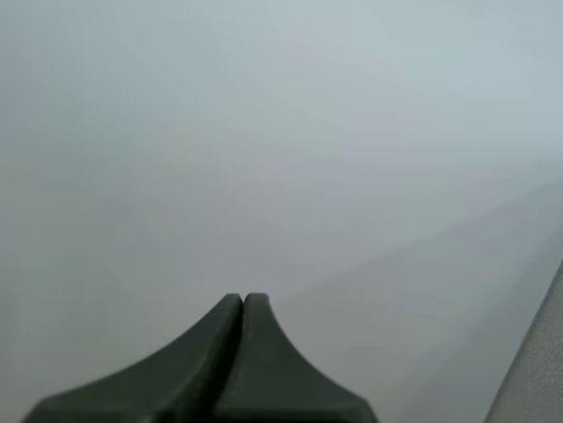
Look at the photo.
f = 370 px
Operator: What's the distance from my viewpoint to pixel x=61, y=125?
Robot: ~392 millimeters.
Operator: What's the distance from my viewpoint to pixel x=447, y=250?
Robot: ~454 millimeters.
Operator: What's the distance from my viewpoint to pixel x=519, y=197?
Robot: ~432 millimeters.
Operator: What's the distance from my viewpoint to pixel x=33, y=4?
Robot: ~351 millimeters.
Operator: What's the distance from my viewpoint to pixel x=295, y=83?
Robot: ~382 millimeters.
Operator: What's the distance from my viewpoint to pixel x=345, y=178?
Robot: ~420 millimeters.
